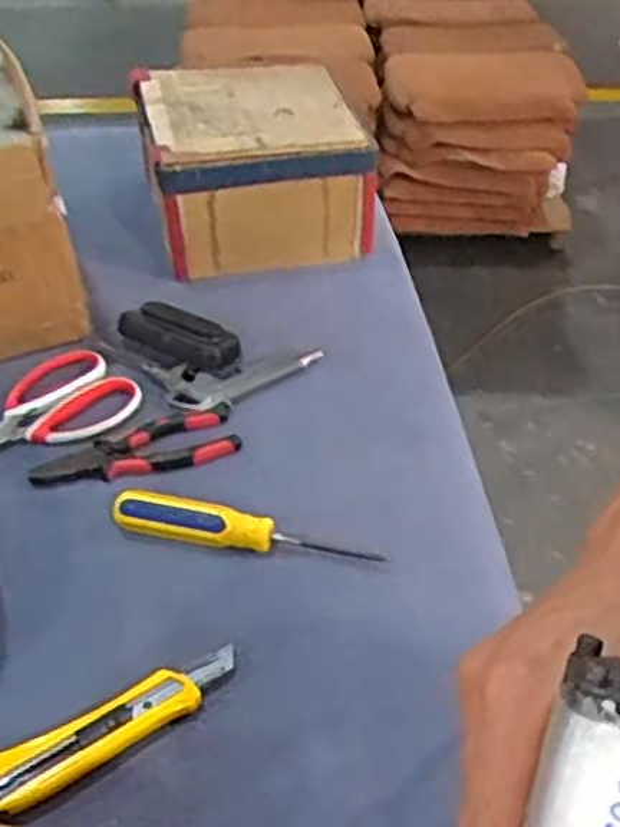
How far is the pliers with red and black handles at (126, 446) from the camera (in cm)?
69.3
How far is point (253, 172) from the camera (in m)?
0.86
